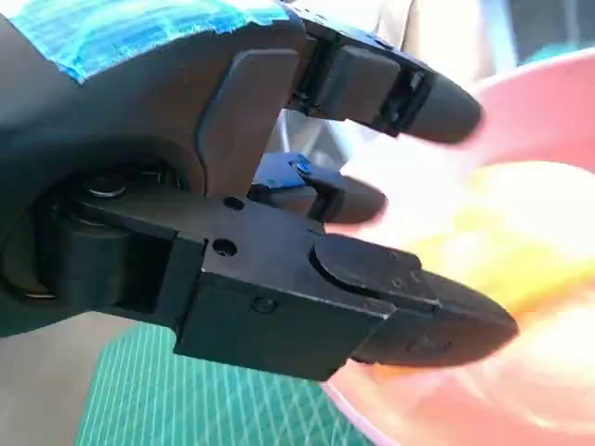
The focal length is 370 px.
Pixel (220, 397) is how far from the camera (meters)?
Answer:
0.269 meters
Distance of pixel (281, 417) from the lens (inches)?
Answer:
9.1 inches
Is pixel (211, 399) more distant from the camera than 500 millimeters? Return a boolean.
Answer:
false
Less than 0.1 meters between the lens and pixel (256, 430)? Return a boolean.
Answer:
false
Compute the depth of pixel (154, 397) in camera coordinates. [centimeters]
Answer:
30.4 centimeters
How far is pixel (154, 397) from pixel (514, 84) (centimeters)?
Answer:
34.6 centimeters
